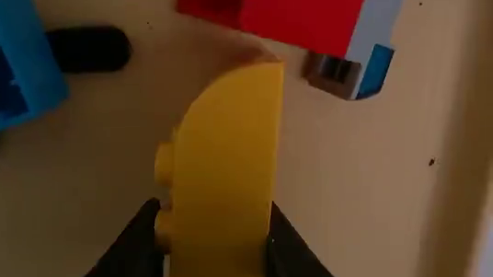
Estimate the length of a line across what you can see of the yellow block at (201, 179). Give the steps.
Actual size: about 2.4 cm
Edges: (155, 175), (273, 187)
Size in pixels = sqrt((273 - 155)^2 + (187 - 175)^2) = 119 px
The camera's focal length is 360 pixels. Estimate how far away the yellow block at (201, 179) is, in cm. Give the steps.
Distance from the camera = focal length * actual size / size in pixels = 360 * 2.4 / 119 = 7.3 cm
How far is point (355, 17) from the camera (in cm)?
7.8
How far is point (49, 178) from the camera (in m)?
0.103
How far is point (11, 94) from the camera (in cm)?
7.4
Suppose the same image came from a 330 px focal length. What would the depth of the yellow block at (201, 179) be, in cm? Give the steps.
Distance from the camera = focal length * actual size / size in pixels = 330 * 2.4 / 119 = 6.7 cm
